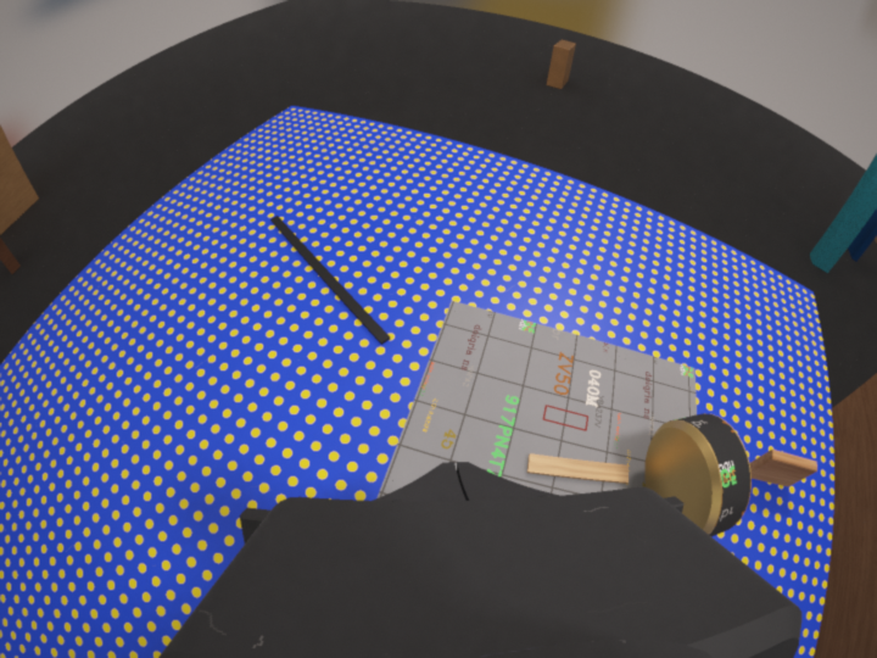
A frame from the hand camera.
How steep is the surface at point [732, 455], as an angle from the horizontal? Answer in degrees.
0 deg
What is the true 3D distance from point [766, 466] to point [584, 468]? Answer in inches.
6.3 inches
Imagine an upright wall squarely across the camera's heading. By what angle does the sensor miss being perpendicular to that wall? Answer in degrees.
36 deg
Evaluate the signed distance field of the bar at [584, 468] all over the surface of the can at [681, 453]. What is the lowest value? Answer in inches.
0.5 inches
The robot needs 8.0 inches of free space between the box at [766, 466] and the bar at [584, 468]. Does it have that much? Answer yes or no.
no
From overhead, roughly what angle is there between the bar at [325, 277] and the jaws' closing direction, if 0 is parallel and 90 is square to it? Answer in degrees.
50 deg
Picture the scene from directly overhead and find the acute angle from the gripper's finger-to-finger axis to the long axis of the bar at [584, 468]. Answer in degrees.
11 deg
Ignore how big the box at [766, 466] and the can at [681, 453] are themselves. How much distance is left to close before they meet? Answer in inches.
2.7 inches
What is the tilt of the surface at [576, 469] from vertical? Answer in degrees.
90 deg
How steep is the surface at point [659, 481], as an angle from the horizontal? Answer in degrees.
90 deg
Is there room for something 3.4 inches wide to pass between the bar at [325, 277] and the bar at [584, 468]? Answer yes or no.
yes
